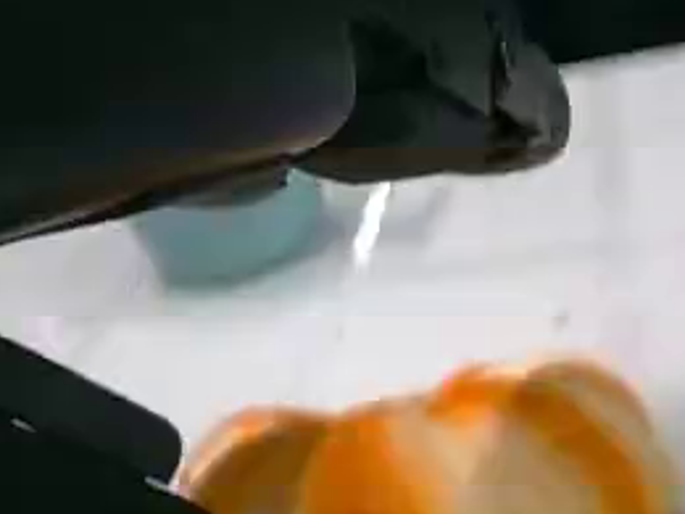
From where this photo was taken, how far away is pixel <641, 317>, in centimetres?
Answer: Pixel <641, 317> sits about 28.5 centimetres away.
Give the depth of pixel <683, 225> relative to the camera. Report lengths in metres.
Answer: Somewhere near 0.326 metres.
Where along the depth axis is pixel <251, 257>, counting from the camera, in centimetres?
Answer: 37.5 centimetres or so.
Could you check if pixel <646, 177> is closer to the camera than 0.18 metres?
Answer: no
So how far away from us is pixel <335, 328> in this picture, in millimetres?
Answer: About 324 millimetres from the camera.
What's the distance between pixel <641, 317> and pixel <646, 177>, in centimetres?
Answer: Straight line: 9.2 centimetres.
